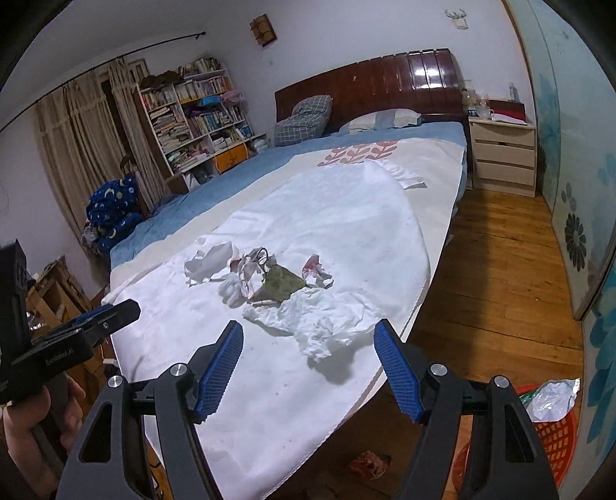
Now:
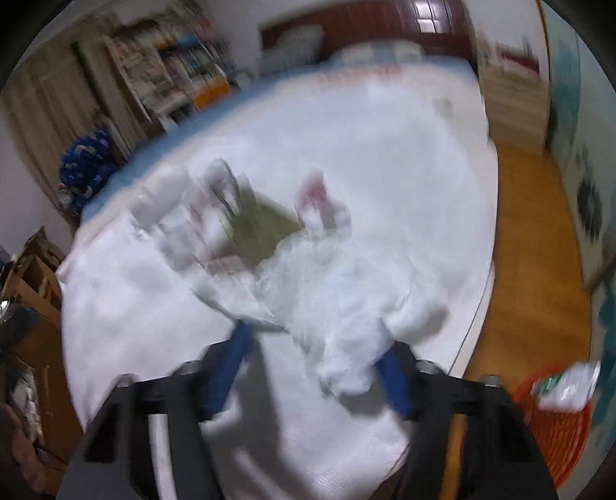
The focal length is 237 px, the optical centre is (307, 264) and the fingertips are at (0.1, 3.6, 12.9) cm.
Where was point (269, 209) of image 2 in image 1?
[287, 276]
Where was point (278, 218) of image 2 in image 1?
[292, 281]
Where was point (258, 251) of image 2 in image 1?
[281, 297]
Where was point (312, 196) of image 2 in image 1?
[312, 270]
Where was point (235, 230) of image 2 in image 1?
[269, 286]
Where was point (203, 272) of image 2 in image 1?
[251, 304]
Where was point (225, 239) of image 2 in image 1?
[263, 290]
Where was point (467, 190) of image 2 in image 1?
[411, 258]
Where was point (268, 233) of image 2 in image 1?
[287, 288]
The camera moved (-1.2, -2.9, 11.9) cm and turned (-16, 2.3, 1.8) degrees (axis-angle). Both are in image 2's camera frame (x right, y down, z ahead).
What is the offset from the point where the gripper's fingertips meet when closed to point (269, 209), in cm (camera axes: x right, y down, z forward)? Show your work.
In image 1: (287, 276)
Lens distortion: small
Without the rotation = (287, 276) rotated by (16, -2.3, -1.8) degrees = (276, 210)
Shift in x = 276 − 269 = 7 px, too small to triangulate
Estimated depth ≈ 16.0 cm
Right of the camera = (x − centre x) × depth ÷ focal length = (269 − 307) × 16.0 ÷ 237 = -2.6 cm
Down from the camera = (y − centre y) × depth ÷ focal length = (209 − 264) × 16.0 ÷ 237 = -3.7 cm
From the fingertips = (right, down, depth) − fingertips = (-2.6, -3.7, 16.0) − (0.1, 3.6, 12.9) = (-2.7, -7.3, 3.1) cm
Would closing now pinch that exact spot? no
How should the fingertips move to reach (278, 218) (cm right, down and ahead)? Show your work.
In image 1: (292, 281)
Lens distortion: small
Without the rotation = (292, 281) rotated by (16, -2.3, -1.8) degrees = (281, 215)
Shift in x = 281 − 278 = 3 px, too small to triangulate
Estimated depth ≈ 15.7 cm
Right of the camera = (x − centre x) × depth ÷ focal length = (278 − 307) × 15.7 ÷ 237 = -1.9 cm
Down from the camera = (y − centre y) × depth ÷ focal length = (218 − 264) × 15.7 ÷ 237 = -3.0 cm
From the fingertips = (right, down, depth) − fingertips = (-1.9, -3.0, 15.7) − (0.1, 3.6, 12.9) = (-2.0, -6.6, 2.8) cm
Would closing now pinch that exact spot? no
